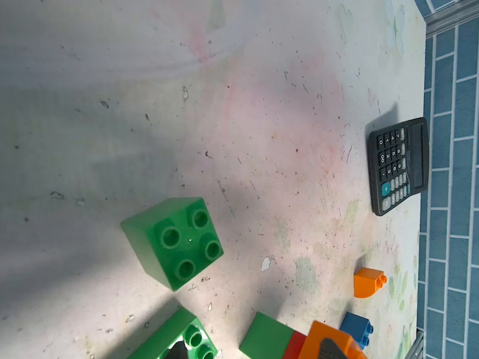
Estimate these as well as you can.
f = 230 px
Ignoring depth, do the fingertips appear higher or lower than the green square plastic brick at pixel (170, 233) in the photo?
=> Lower.
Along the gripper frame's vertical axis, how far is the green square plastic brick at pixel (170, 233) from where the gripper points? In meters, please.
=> 0.033 meters up.
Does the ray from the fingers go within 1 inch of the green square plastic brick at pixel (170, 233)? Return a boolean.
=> False
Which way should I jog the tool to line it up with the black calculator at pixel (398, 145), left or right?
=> Right.
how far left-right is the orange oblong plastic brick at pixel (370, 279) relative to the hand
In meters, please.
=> 0.155 meters right.
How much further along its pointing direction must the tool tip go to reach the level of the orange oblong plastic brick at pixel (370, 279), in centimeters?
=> ~17.3 centimeters.
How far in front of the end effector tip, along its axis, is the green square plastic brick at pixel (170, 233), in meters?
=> ~0.026 meters.
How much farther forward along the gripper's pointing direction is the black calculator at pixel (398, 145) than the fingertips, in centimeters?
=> ~29.8 centimeters.
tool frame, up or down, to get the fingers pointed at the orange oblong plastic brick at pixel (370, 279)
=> Down.
